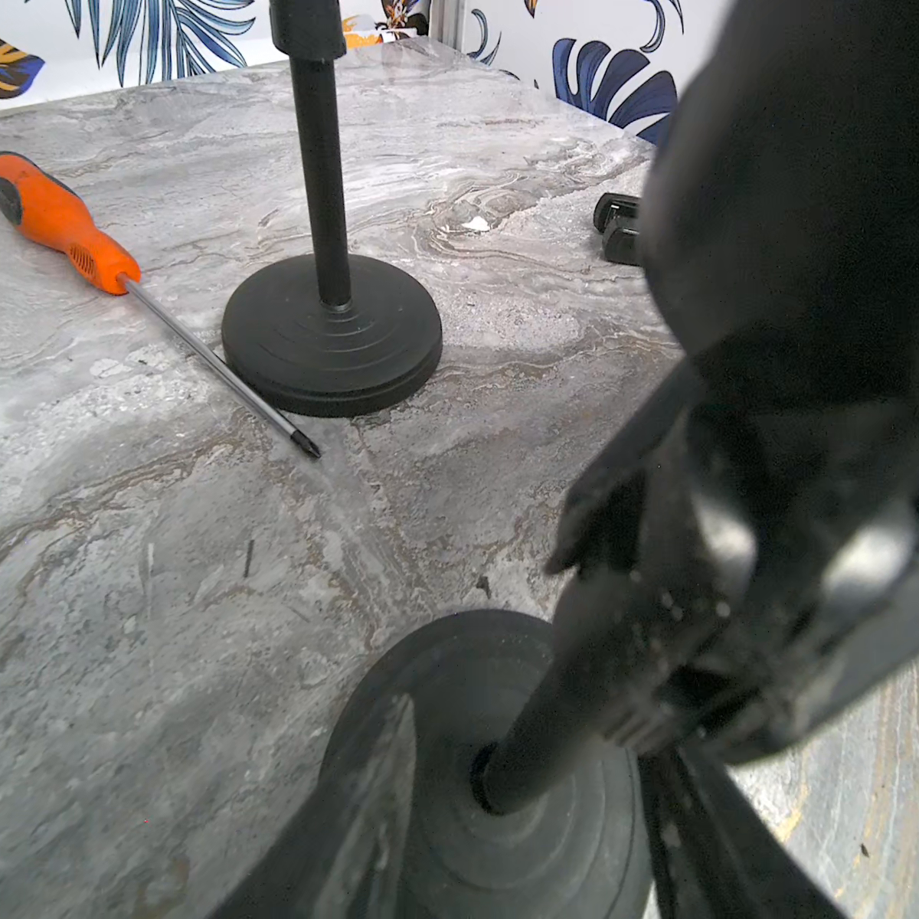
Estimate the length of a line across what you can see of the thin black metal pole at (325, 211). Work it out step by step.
Physical size: about 10.4 cm
Opposite edges: (311, 60), (334, 309)
Size in pixels = sqrt((334 - 311)^2 + (309 - 60)^2) = 250 px
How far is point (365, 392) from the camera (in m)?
0.25
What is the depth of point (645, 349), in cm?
33.6
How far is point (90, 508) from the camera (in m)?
0.20
